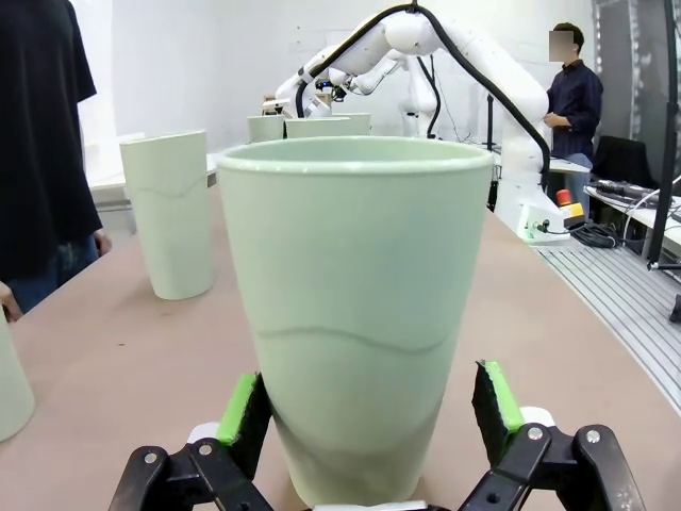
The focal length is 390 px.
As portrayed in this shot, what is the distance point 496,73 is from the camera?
2.525ft

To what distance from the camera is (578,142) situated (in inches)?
80.26

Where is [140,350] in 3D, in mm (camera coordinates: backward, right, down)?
(-281, -166, 71)

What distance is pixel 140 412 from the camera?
0.715 feet

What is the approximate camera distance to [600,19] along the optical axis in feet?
9.06

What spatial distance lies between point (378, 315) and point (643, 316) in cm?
71.4

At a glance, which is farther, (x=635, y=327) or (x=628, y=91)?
(x=628, y=91)

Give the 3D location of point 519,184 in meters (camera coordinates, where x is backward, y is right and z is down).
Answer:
(-0.859, 0.428, -0.192)

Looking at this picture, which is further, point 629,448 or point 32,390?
point 32,390

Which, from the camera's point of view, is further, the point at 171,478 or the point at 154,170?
the point at 154,170

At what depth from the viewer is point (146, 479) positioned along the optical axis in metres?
0.07

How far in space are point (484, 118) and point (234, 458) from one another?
365.1 cm

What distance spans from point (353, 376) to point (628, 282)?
2.763ft

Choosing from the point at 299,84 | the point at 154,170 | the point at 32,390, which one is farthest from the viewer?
the point at 299,84

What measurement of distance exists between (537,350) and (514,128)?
0.72 m

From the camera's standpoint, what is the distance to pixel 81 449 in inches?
7.05

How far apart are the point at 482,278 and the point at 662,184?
41.0 centimetres

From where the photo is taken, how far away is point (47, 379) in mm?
233

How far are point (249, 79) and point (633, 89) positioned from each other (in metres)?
3.65

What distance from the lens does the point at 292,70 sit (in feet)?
11.05

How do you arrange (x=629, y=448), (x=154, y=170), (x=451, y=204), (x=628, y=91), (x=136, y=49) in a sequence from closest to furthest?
1. (x=451, y=204)
2. (x=629, y=448)
3. (x=154, y=170)
4. (x=136, y=49)
5. (x=628, y=91)

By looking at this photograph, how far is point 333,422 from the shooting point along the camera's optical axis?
0.10m

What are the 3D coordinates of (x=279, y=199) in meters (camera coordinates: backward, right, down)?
(-0.072, -0.012, -0.012)
